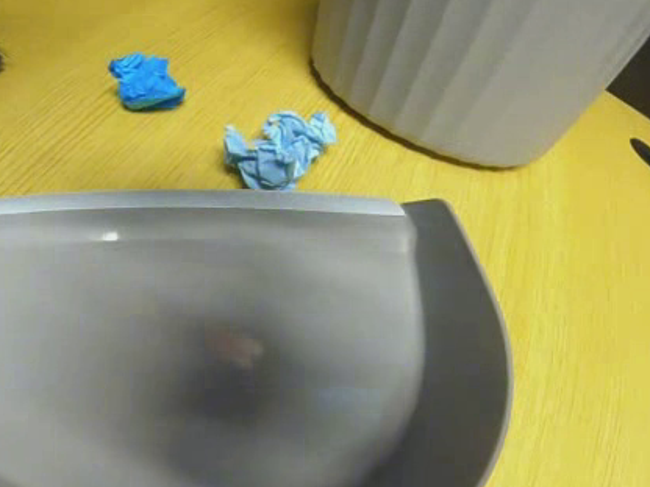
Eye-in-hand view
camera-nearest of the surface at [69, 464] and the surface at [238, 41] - the surface at [69, 464]
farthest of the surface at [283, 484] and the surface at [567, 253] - the surface at [567, 253]
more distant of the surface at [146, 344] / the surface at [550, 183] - the surface at [550, 183]
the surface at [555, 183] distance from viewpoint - 36 cm
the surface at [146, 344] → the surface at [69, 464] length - 5 cm
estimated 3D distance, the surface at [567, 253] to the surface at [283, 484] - 27 cm
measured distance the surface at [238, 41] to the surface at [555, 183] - 27 cm
